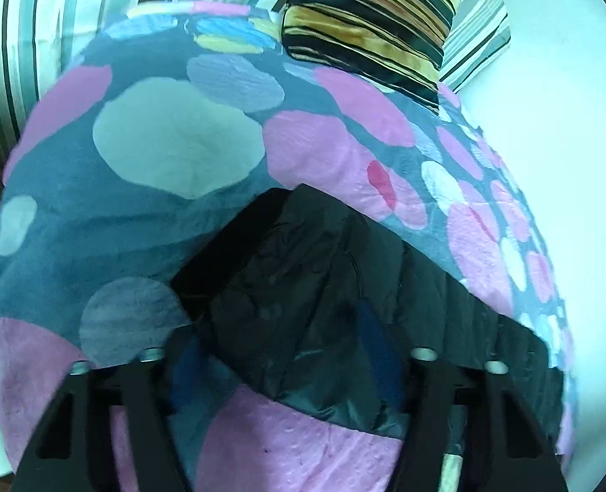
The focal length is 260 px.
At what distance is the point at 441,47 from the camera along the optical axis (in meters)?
0.406

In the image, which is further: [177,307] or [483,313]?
[483,313]

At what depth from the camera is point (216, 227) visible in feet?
0.402

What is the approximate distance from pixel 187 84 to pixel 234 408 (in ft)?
0.669

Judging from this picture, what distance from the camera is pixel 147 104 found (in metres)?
0.127

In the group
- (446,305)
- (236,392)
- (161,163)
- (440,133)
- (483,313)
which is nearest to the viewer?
(236,392)

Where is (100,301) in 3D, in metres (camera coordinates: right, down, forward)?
(-0.082, 0.024, 0.082)

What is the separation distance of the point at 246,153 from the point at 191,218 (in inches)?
2.30

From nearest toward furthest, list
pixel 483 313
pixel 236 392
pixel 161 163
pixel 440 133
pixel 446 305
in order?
pixel 236 392
pixel 161 163
pixel 446 305
pixel 483 313
pixel 440 133

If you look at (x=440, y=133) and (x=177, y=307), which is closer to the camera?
(x=177, y=307)

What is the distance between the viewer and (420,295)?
0.492ft

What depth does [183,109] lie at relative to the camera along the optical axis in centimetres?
14.0

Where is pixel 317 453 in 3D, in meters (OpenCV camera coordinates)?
(0.009, 0.102, 0.099)

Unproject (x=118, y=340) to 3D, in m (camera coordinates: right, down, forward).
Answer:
(-0.073, 0.039, 0.082)

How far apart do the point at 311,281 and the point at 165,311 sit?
6.6 cm

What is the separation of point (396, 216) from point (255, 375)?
0.164m

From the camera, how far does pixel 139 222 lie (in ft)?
0.333

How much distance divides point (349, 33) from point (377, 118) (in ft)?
0.559

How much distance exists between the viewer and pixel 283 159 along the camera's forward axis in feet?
0.545

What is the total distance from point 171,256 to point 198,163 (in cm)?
5.5

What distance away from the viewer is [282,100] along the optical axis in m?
0.202

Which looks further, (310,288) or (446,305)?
(446,305)

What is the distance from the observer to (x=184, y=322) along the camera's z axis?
0.098 m
